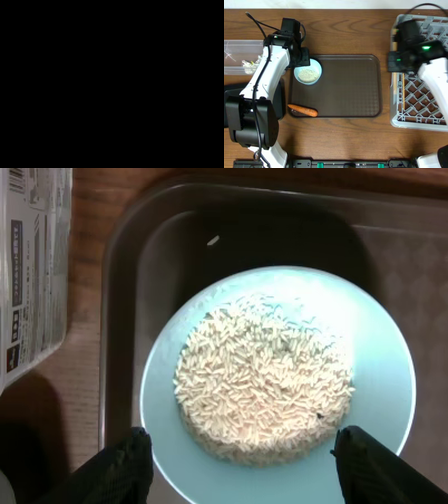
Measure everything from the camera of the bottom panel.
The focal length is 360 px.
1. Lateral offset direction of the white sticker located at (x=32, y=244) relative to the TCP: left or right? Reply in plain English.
I'm going with left.
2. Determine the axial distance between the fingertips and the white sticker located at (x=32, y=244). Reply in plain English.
6.8 centimeters forward.
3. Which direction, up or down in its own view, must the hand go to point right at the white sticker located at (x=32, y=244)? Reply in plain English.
The gripper should go up.
